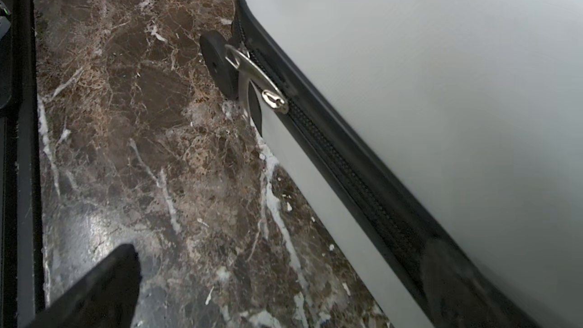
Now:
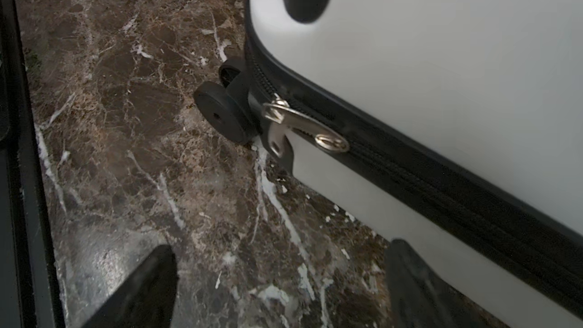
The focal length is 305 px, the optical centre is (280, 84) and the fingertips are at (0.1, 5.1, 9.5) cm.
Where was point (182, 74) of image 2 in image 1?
[195, 63]
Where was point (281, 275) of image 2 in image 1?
[276, 301]
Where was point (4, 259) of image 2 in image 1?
out of view
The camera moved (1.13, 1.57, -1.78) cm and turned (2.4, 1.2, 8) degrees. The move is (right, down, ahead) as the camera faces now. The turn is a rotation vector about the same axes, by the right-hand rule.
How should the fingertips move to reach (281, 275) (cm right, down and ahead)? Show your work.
Same point in image 1: (276, 301)
Lens distortion: small
With the camera's turn undone = (276, 301) rotated by (-2.4, -1.2, -8) degrees = (301, 320)
Parallax in y = 320 - 275 = 45 px
Pixels from centre = 320 - 84 = 236 px
Depth = (focal length * move down - pixels from centre * move ahead) / parallax = (305 * 1.57 - 236 * (-1.78)) / 45 = (478.85 - (-420.08)) / 45 = 898.93 / 45 = 20.0 cm
Right of the camera: about 0.1 cm
Down from the camera: about 11.7 cm
From the fingertips = (right, down, depth) - fingertips = (0.1, 11.7, 20.0) - (0.1, 5.1, 9.5) = (0.0, 6.6, 10.5) cm
Between the fingers? no
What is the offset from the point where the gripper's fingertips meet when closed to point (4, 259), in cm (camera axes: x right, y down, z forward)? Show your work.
Same point in image 1: out of view, so can't triangulate
Depth by eye: about 21.4 cm
Right of the camera: about -19.4 cm
Down from the camera: about 11.5 cm
From the fingertips = (right, down, depth) - fingertips = (-19.4, 11.5, 21.4) - (0.1, 5.1, 9.5) = (-19.5, 6.4, 11.9) cm
Between the fingers? no
